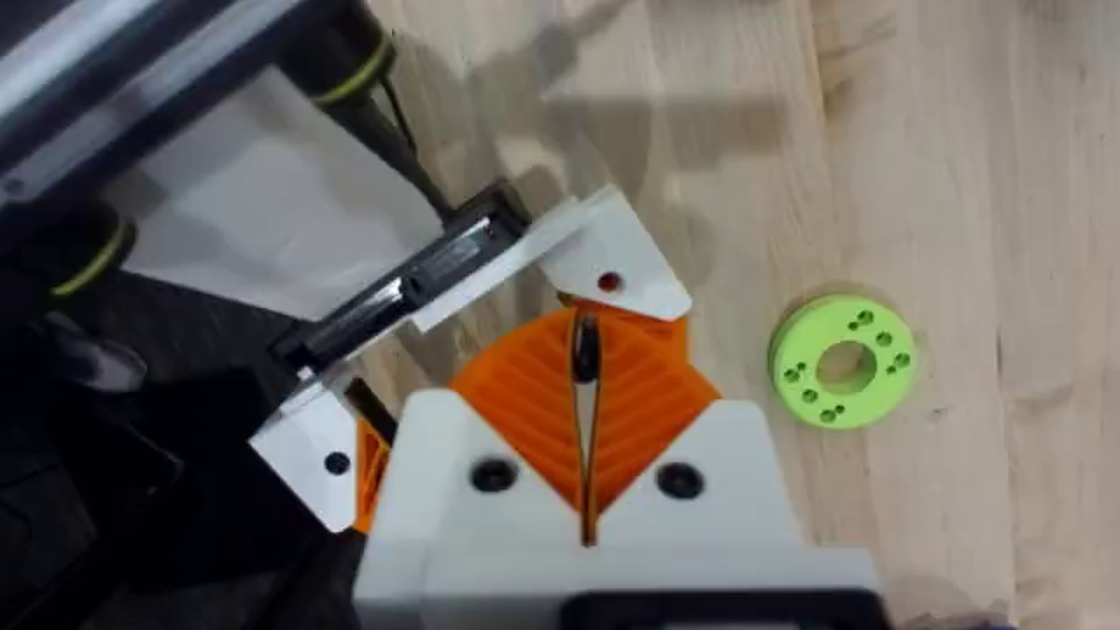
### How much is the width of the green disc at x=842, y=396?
The green disc at x=842, y=396: about 3.5 in.

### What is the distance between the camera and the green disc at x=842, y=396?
Close to 16.2 in.

